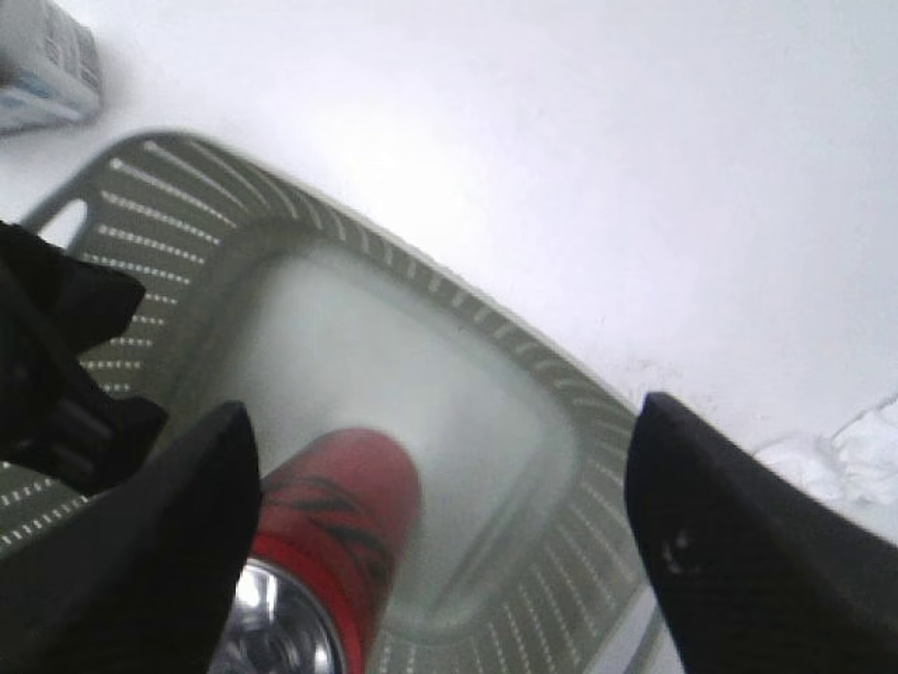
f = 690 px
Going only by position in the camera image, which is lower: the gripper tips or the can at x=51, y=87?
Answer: the gripper tips
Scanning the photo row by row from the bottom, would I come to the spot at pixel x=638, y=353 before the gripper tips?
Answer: no
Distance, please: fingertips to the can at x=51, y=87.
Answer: 25.8 cm
